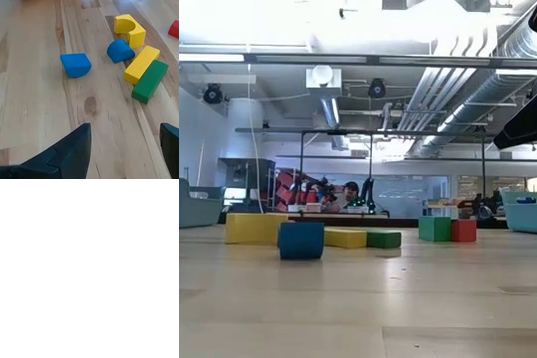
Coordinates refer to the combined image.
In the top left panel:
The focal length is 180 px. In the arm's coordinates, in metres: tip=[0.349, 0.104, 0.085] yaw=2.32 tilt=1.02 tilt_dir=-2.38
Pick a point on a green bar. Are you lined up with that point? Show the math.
Green bar: at (151, 80)
Spot straight below the gripper: (122, 174)
Error right in the picture ≈ 0.044 m
Error up in the picture ≈ 0.121 m
Picture right, in the arm's axes = (cos(yaw), sin(yaw)) = (cos(2.32), sin(2.32)) = (-0.681, 0.732)
Picture up, in the arm's axes = (-sin(yaw), cos(yaw)) = (-0.732, -0.681)
Move = error right × picture right + error up × picture up = 0.044 × (-0.681, 0.732) + 0.121 × (-0.732, -0.681) = (-0.119, -0.050) m
Goal = tip + move = (0.349, 0.104) + (-0.119, -0.050) = (0.230, 0.054) m
Length of the move = √((-0.119)² + (-0.050)²) = 0.129 m
Lined up (within 0.02 m)? 0.129 ≥ 0.02, so no
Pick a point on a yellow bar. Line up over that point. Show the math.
Yellow bar: at (141, 64)
Spot straight below the gripper: (122, 174)
Error right in the picture ≈ 0.035 m
Error up in the picture ≈ 0.153 m
Picture right, in the arm's axes = (cos(yaw), sin(yaw)) = (cos(2.32), sin(2.32)) = (-0.681, 0.732)
Picture up, in the arm's axes = (-sin(yaw), cos(yaw)) = (-0.732, -0.681)
Move = error right × picture right + error up × picture up = 0.035 × (-0.681, 0.732) + 0.153 × (-0.732, -0.681) = (-0.136, -0.079) m
Goal = tip + move = (0.349, 0.104) + (-0.136, -0.079) = (0.213, 0.025) m
Length of the move = √((-0.136)² + (-0.079)²) = 0.157 m
Lined up to begin with (within 0.02 m)? 0.157 ≥ 0.02, so no
